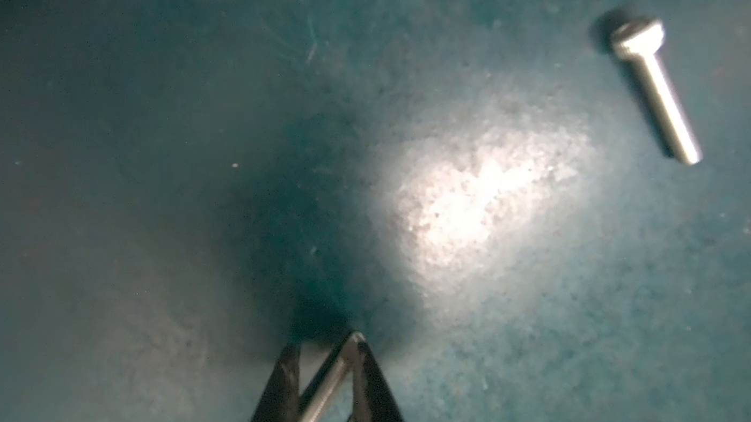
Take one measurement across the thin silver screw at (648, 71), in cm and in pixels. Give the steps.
Physical size ≈ 3.3 cm
Opposite edges: (633, 21), (674, 156)
Size in pixels = √((674 - 633)² + (156 - 21)²) = 141 px
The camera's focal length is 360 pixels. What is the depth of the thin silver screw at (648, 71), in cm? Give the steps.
Depth = focal length · physical size / size in pixels = 360 · 3.3 / 141 = 8.4 cm
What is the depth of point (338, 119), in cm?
8.4
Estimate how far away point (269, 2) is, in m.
0.078
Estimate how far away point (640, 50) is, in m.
0.079
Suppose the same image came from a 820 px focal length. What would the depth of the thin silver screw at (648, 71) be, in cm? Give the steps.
Depth = focal length · physical size / size in pixels = 820 · 3.3 / 141 = 19.2 cm
